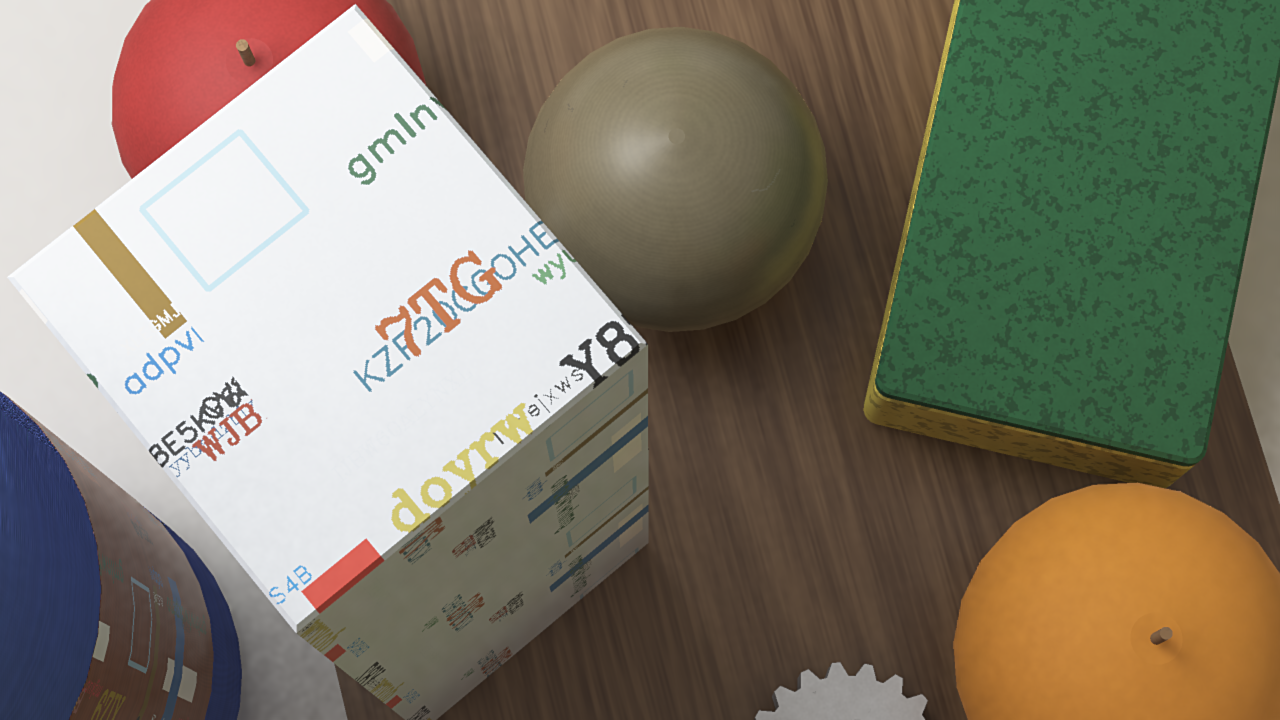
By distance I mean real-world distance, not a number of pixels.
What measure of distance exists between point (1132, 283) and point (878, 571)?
8.7cm

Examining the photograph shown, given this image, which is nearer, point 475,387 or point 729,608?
point 475,387

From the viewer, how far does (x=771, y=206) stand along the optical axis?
55.2 cm

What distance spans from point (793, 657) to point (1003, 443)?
6.7cm

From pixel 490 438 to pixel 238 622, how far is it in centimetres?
22.4

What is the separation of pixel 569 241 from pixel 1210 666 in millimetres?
159

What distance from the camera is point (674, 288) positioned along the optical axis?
55.5 cm

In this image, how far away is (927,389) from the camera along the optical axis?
0.56 m

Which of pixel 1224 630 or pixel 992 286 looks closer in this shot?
pixel 1224 630

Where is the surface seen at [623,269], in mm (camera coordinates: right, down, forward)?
(-3, -19, 554)

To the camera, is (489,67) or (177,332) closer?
(177,332)

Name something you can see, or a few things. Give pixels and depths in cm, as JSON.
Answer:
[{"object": "ball", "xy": [679, 176], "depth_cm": 54.4}]

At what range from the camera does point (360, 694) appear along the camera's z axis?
58.8cm

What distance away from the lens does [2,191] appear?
2.010 feet

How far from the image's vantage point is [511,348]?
0.39 metres

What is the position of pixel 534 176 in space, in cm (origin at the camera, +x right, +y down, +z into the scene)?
(-2.3, -3.9, 56.4)

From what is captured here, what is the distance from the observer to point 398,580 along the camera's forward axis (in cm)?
40.3

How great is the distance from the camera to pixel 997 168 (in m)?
0.57
